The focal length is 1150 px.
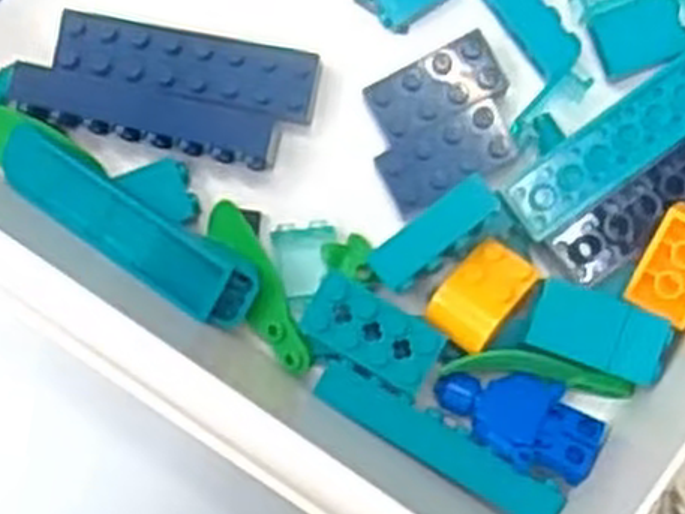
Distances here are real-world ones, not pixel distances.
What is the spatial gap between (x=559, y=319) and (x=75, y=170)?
119 millimetres

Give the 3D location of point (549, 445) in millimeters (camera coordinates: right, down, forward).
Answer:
(48, 44, 263)

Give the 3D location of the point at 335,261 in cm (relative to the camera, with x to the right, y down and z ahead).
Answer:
(-0.2, 0.1, 27.9)

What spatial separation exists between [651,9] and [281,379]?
124 millimetres

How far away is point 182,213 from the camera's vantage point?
0.278 metres

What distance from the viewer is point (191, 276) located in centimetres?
26.5

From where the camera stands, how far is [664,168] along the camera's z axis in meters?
0.274

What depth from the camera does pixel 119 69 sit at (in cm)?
28.0

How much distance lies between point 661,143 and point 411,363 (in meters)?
0.078

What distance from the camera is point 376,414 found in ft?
0.889

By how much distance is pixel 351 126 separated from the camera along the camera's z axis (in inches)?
11.22

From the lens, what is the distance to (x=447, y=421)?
270mm

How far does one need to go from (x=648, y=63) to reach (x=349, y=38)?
0.236 feet

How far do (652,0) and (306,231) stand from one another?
0.324 ft

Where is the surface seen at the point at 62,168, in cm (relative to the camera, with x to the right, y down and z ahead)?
(-6.7, -2.1, 27.6)

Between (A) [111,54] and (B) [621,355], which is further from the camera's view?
(A) [111,54]

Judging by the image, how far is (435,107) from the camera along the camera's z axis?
0.911 feet

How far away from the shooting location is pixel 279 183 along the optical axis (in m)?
0.285

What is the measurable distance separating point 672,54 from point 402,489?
0.121m
